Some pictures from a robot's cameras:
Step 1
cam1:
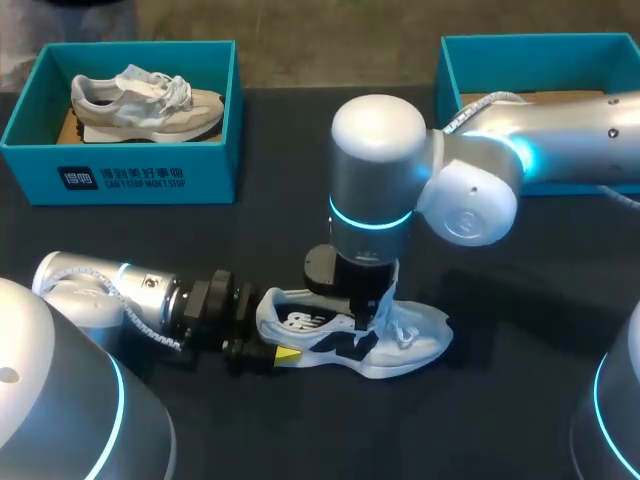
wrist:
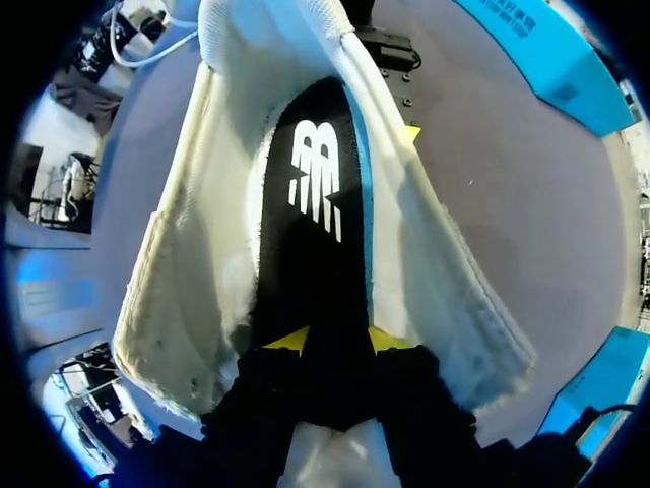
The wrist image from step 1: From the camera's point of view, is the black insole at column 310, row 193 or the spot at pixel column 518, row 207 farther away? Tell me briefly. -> The spot at pixel column 518, row 207 is further.
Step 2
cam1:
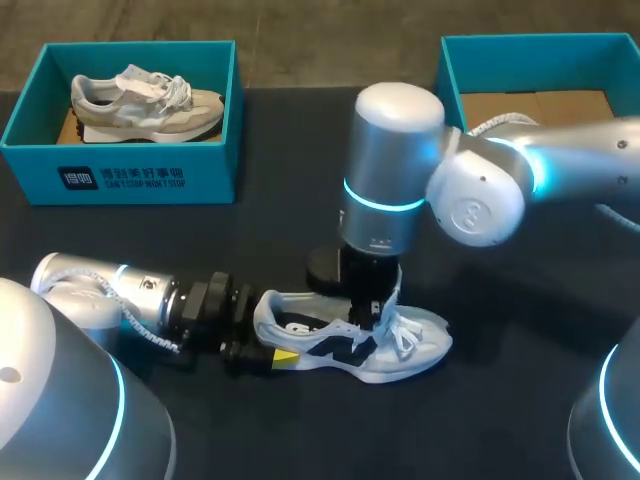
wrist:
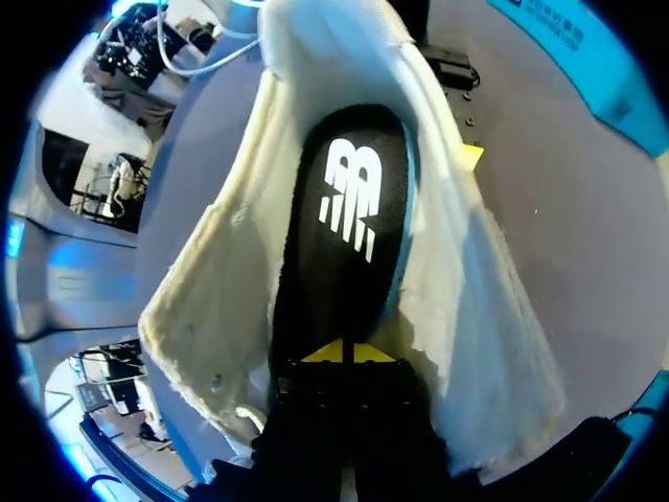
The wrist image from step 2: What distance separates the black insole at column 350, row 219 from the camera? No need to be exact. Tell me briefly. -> The black insole at column 350, row 219 sits about 105 mm away.
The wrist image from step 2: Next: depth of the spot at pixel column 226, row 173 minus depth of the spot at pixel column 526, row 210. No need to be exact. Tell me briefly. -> Approximately 61 mm.
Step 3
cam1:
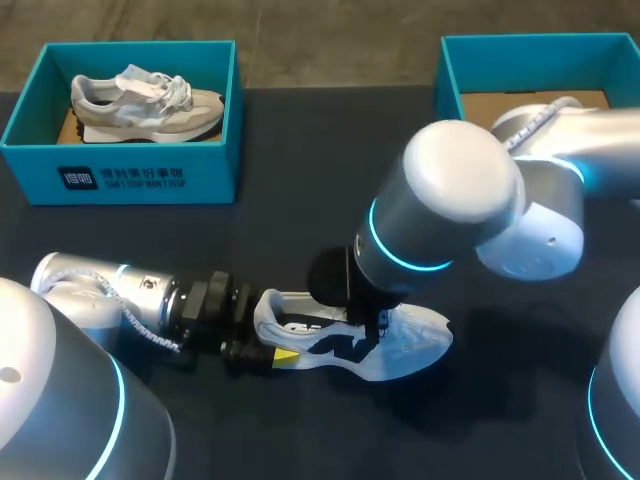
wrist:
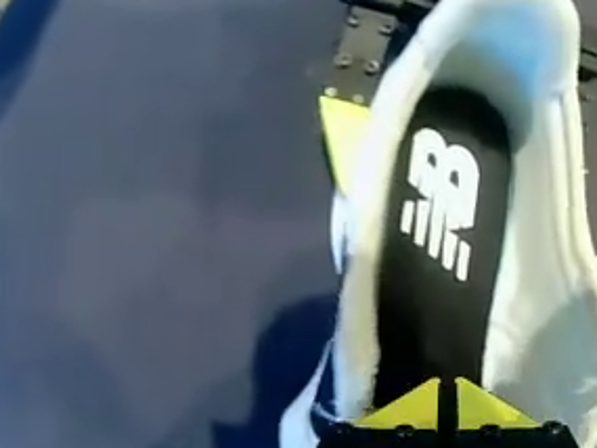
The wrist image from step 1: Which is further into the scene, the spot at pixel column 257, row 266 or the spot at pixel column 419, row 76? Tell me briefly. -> My answer is the spot at pixel column 419, row 76.
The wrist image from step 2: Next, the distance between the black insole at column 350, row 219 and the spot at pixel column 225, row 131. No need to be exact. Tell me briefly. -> Roughly 199 mm in a straight line.
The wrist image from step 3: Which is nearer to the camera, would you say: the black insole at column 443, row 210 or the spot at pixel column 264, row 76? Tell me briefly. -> The black insole at column 443, row 210, I think.
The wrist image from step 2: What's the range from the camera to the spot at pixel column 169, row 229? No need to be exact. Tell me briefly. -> It's 191 mm away.
